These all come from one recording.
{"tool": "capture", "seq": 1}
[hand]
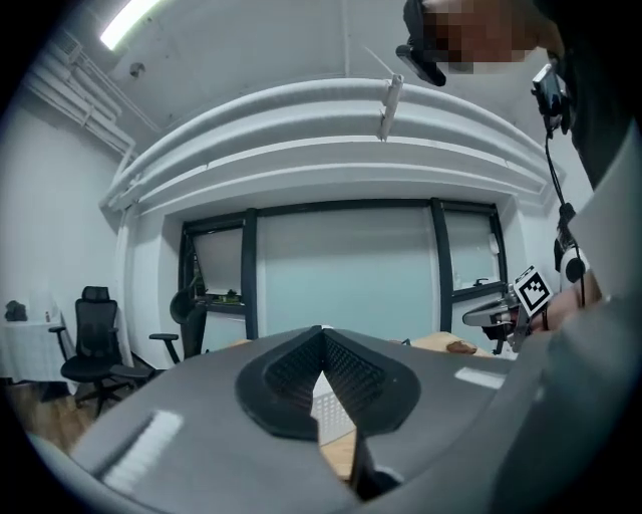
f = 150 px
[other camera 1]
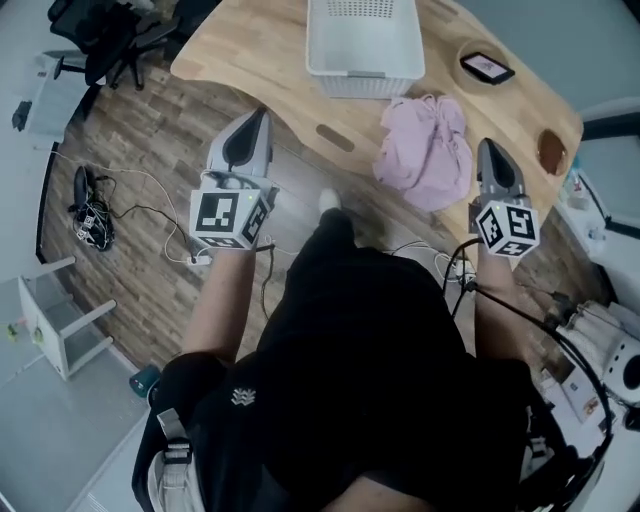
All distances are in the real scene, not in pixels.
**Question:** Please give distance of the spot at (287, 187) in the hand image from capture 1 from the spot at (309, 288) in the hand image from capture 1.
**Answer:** It comes to 83 cm.

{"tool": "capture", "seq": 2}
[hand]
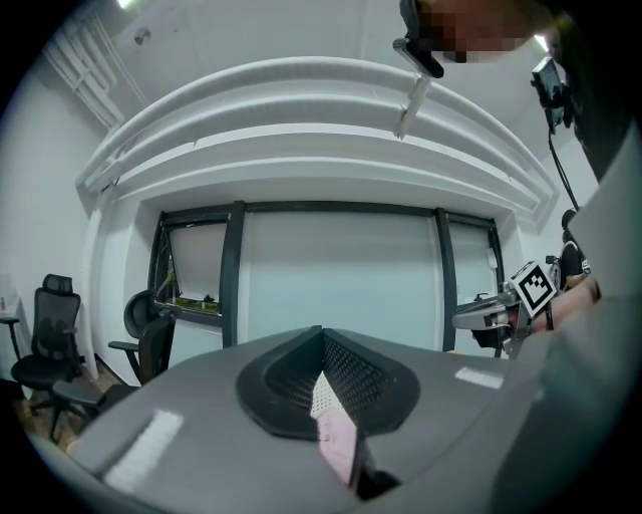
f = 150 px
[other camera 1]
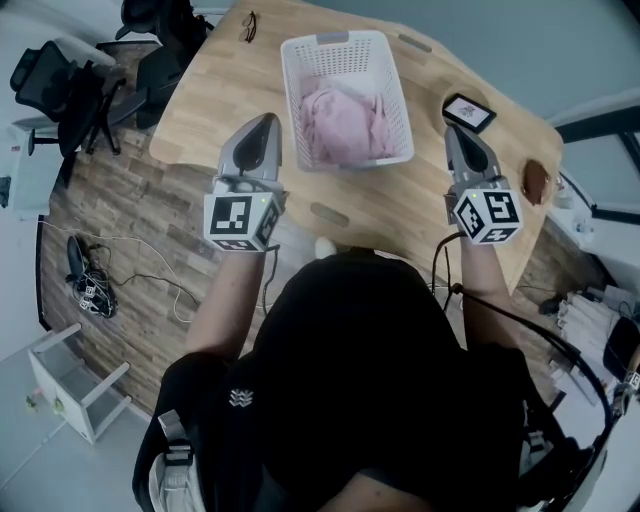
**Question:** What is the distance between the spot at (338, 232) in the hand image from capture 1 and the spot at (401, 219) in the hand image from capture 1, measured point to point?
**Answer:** About 61 cm apart.

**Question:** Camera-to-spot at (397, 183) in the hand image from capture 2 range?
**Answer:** 87 cm or so.

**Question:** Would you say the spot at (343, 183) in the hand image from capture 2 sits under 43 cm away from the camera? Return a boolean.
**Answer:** false

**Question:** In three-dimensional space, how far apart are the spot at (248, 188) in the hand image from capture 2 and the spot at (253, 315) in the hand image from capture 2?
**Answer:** Roughly 92 cm in a straight line.

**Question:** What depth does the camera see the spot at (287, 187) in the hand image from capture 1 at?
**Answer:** Its depth is about 103 cm.

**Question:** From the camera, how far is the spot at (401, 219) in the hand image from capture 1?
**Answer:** I'd estimate 128 cm.

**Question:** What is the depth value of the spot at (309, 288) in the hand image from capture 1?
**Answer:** The depth is 128 cm.

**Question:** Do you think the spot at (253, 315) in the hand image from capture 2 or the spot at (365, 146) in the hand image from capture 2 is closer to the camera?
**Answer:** The closer one is the spot at (365, 146) in the hand image from capture 2.

